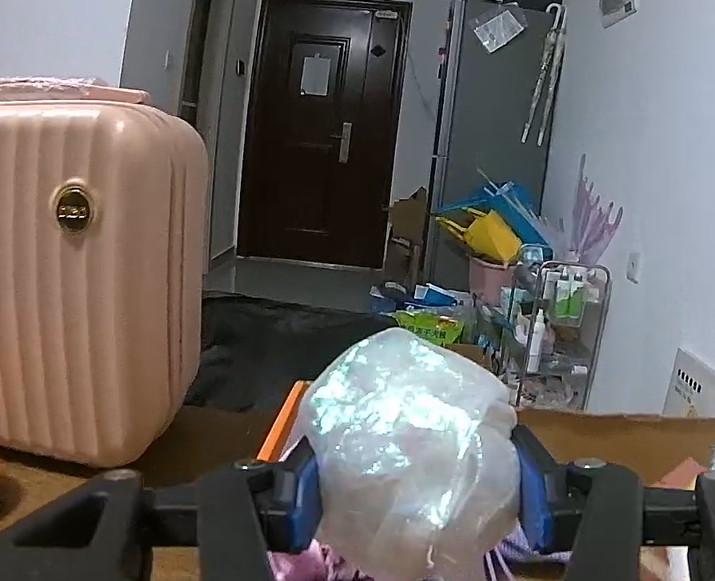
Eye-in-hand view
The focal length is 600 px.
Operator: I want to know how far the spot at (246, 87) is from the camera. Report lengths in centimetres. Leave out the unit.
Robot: 436.0
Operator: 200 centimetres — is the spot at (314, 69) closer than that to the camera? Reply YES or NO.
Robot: NO
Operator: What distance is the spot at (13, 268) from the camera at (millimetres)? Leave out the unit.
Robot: 319
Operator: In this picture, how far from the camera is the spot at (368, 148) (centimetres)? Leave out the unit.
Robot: 452.7
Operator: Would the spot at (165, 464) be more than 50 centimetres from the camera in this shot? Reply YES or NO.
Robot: NO
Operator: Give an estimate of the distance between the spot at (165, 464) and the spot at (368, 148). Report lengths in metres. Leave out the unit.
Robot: 4.317
